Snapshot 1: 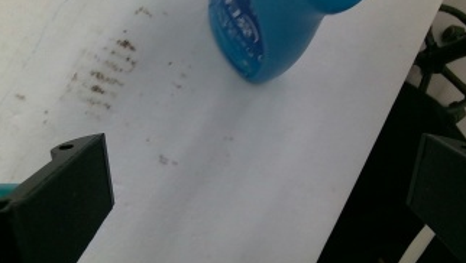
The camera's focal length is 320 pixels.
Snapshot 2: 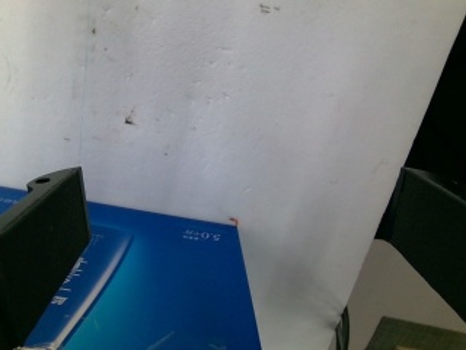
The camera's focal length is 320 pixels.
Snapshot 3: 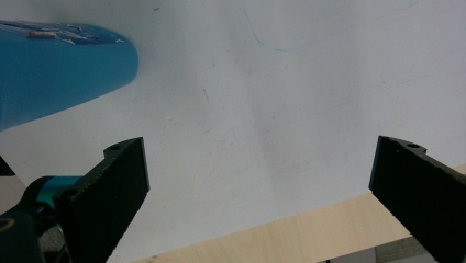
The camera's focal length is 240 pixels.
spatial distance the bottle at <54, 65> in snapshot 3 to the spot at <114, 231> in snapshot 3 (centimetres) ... 9.4
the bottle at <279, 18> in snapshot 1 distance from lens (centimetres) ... 17.7
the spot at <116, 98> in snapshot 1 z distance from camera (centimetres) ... 26.4
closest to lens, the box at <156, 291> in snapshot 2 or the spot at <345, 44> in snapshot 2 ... box at <156, 291> in snapshot 2
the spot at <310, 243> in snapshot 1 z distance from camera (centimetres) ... 27.8
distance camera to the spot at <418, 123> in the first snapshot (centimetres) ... 31.7
